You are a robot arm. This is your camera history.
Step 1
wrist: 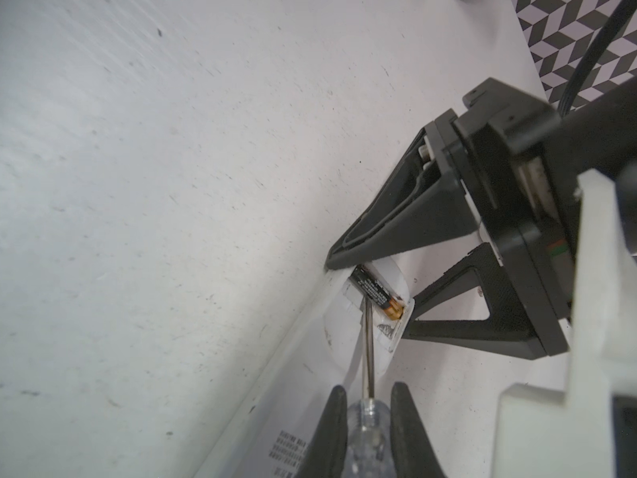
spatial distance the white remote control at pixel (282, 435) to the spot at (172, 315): 6.4 cm
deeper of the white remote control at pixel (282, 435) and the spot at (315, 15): the spot at (315, 15)
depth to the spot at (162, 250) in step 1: 11.2 cm
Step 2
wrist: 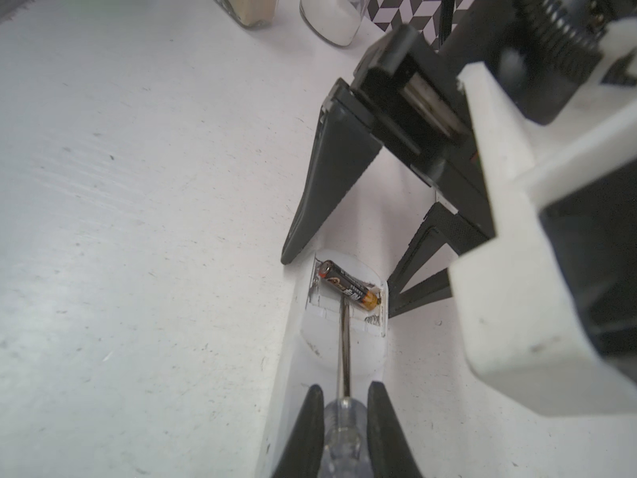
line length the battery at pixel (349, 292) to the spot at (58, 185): 14.1 cm
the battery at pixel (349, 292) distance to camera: 13.9 cm
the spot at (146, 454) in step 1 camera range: 10.2 cm
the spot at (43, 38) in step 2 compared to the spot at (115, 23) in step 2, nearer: the spot at (43, 38) in step 2
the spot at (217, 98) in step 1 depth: 12.8 cm
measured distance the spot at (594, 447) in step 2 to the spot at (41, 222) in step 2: 41.7 cm
